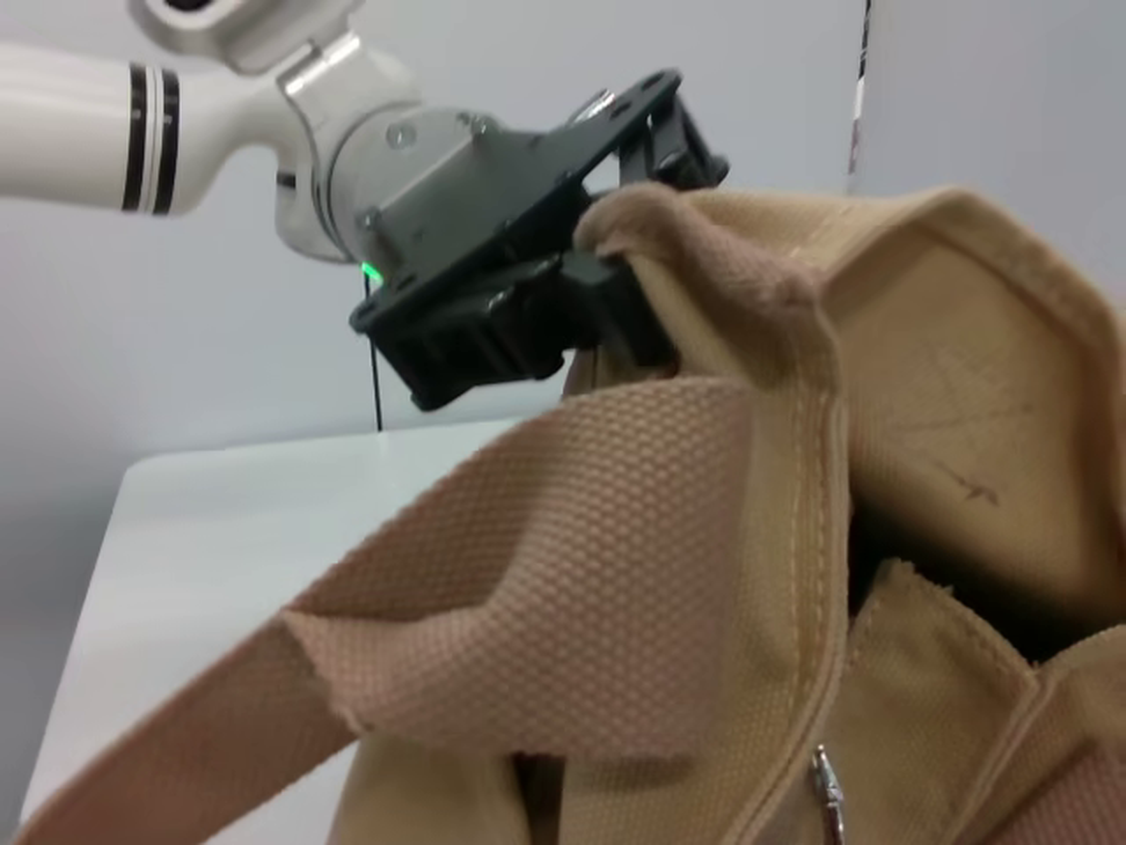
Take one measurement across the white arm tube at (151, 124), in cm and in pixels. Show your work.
Physical span ≈ 5.7 cm
Endpoints: (142, 212), (157, 69)
Span in pixels = √((157 - 142)² + (212 - 69)²) = 144 px
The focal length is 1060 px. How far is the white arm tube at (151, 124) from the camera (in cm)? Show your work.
Distance from the camera = focal length · physical span / span in pixels = 1060 · 5.7 / 144 = 42.0 cm
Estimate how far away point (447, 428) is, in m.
0.867
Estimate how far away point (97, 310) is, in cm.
76.6
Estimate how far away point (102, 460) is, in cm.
81.0
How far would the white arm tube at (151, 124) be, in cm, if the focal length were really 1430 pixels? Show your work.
Distance from the camera = focal length · physical span / span in pixels = 1430 · 5.7 / 144 = 56.6 cm
